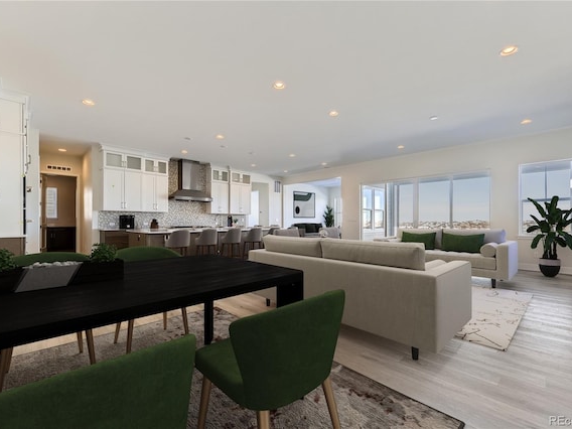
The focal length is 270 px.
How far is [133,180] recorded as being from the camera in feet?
21.8

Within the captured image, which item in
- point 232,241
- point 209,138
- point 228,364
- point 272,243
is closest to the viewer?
point 228,364

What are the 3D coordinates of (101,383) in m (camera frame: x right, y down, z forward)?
(-0.36, 0.33, 0.54)

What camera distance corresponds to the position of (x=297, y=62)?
2.79 metres

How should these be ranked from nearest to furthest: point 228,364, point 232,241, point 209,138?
point 228,364
point 209,138
point 232,241

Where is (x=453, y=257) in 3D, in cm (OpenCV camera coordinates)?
(272, 69, 436)

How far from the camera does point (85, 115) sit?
436 cm

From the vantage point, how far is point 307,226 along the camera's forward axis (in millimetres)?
10506

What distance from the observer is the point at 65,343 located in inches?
90.8

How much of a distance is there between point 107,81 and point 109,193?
147 inches

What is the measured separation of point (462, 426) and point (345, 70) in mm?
3065

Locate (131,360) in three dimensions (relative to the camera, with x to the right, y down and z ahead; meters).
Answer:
(-0.31, 0.30, 0.57)

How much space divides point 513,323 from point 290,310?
9.39 feet

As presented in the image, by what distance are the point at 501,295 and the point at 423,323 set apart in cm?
248

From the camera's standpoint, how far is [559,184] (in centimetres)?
496

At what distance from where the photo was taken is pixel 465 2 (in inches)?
78.6

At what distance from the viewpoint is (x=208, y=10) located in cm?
212

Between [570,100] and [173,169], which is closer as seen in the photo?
[570,100]

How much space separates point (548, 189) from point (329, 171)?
17.1 ft

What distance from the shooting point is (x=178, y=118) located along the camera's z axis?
14.5 feet

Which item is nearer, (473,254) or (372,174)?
(473,254)

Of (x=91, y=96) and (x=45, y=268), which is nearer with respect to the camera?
(x=45, y=268)

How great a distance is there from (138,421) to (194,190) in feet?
25.1
